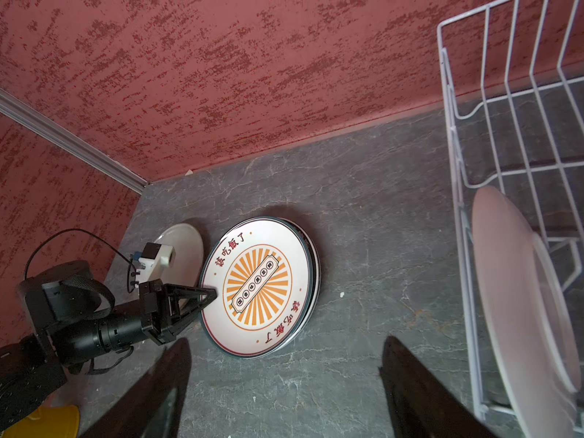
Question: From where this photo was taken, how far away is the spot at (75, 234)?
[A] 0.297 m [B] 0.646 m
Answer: [B] 0.646 m

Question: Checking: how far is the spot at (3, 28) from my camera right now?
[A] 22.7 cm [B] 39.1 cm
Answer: [B] 39.1 cm

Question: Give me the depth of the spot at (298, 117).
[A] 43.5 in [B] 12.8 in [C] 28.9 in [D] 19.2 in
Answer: [D] 19.2 in

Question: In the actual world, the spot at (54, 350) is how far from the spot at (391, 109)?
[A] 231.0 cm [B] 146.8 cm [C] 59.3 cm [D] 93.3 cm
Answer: [C] 59.3 cm

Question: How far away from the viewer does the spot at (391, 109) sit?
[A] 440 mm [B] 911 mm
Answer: [A] 440 mm

